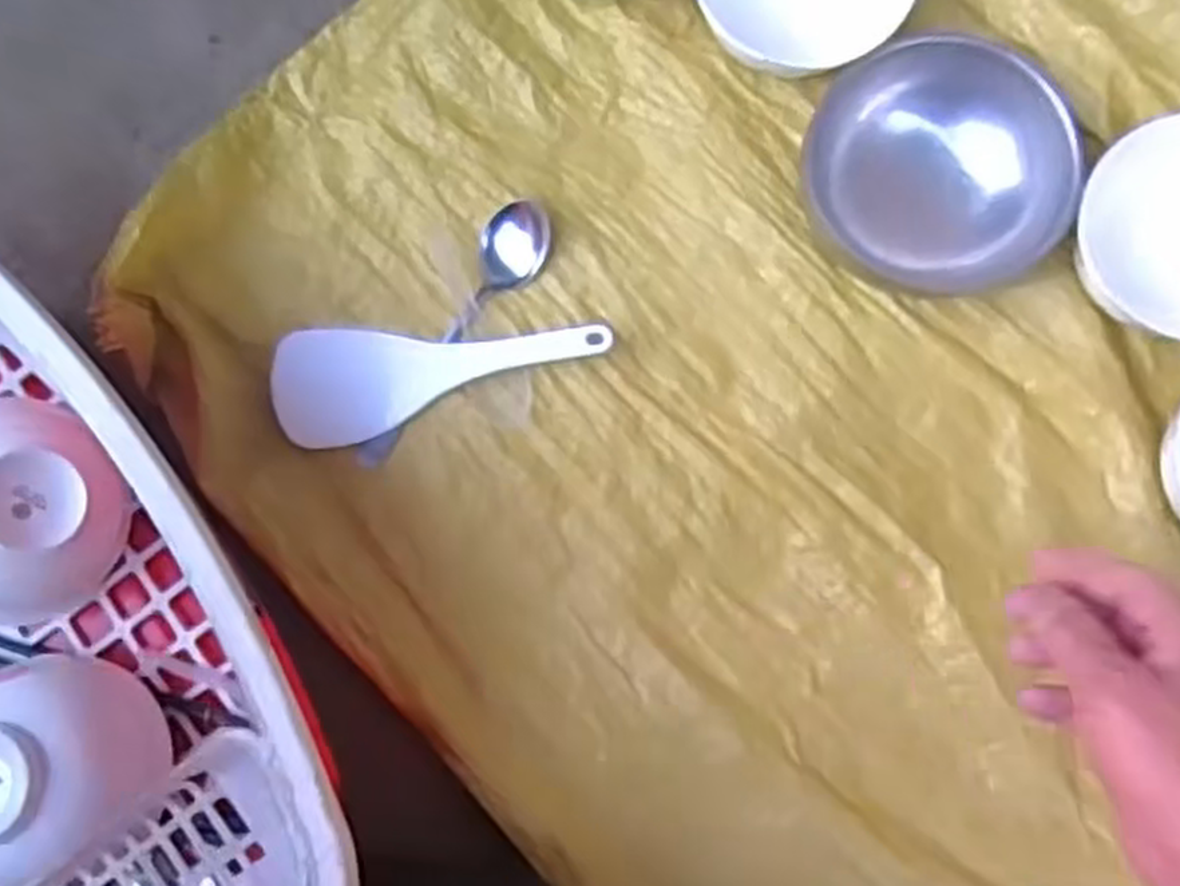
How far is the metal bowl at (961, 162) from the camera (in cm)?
53.2
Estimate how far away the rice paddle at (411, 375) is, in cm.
56.2
